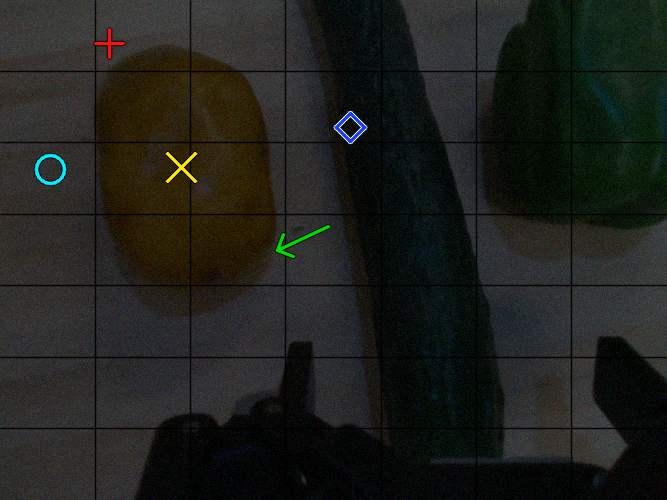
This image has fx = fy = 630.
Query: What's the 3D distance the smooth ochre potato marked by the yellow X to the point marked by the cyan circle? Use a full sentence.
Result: The straight-line distance between the smooth ochre potato marked by the yellow X and the point marked by the cyan circle is 9 cm.
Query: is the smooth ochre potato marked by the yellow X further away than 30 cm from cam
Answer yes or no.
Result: No
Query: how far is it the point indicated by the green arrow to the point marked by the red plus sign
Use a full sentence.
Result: A straight line from the point indicated by the green arrow to the point marked by the red plus sign would be 13 cm long.
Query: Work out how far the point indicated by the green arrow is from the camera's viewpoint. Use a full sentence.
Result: The range from the camera to the point indicated by the green arrow is 24 cm.
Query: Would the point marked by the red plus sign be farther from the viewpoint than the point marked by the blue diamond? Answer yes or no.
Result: Yes
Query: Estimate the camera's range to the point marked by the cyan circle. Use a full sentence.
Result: The distance from the camera to the point marked by the cyan circle is 26 cm.
